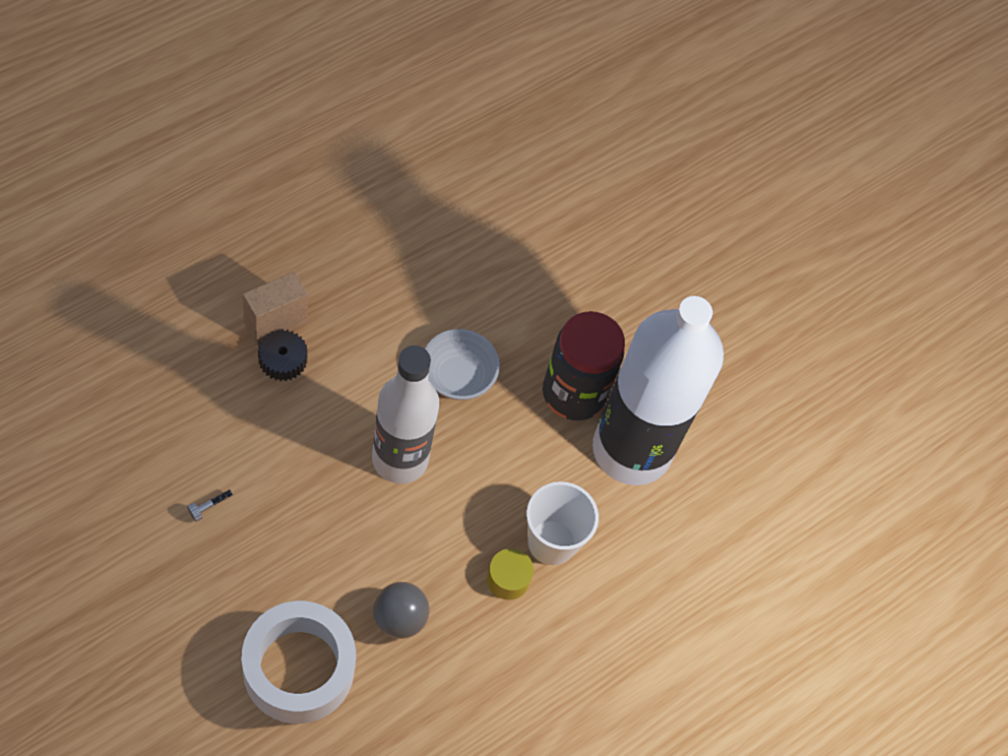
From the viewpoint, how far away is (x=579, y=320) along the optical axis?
1.688 m

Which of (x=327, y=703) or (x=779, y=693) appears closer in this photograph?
(x=327, y=703)

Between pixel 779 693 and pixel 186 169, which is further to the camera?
pixel 186 169

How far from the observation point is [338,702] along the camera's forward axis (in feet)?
5.236

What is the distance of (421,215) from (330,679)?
0.564m

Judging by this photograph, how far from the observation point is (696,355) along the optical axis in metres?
1.526

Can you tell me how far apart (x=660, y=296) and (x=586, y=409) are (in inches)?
7.45

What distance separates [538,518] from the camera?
5.590 feet

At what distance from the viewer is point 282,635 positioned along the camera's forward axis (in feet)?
5.368

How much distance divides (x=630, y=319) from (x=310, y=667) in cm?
53.1

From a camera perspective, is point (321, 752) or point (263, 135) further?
point (263, 135)

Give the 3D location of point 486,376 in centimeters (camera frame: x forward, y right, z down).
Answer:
(177.9, -1.9, -0.2)

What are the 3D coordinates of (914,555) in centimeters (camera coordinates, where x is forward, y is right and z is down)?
(175.6, 43.9, 19.0)

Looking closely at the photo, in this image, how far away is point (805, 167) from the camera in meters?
1.962

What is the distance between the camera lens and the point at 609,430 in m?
1.690

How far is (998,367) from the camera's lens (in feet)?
6.138

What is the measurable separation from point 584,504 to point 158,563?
433mm
